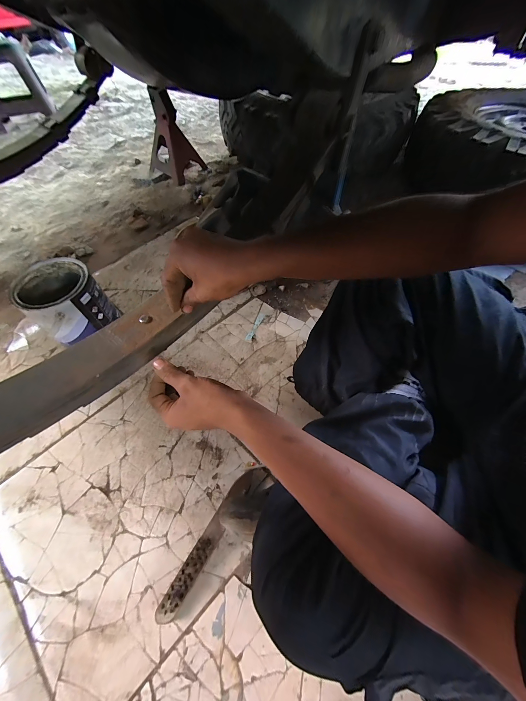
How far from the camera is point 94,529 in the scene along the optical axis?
437mm

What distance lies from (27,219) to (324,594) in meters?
1.236

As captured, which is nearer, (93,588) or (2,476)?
(93,588)

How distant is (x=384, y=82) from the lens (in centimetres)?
54.0

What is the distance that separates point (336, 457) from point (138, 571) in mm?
387

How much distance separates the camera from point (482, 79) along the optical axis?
5.141ft

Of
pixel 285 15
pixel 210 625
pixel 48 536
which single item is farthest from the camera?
pixel 48 536

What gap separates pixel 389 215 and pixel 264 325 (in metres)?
0.420

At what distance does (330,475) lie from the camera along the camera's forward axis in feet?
0.838

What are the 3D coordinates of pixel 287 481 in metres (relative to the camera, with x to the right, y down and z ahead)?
(0.025, 0.135, 0.266)

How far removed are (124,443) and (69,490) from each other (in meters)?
0.112

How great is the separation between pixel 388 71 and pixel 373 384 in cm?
62.5

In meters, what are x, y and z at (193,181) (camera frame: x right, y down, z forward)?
(-0.263, -0.640, 0.979)

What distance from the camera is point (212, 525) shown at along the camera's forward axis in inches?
16.72

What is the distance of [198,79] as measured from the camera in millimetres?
431

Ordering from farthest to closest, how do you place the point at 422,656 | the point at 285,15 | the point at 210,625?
1. the point at 210,625
2. the point at 285,15
3. the point at 422,656

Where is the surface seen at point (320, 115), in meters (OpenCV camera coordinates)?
(0.091, -0.375, 0.413)

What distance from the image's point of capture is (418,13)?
1.487 ft

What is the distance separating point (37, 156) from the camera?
0.640 m

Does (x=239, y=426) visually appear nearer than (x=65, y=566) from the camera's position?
Yes

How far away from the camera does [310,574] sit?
24.4cm

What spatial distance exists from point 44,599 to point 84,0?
0.818 meters

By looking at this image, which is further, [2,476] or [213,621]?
[2,476]
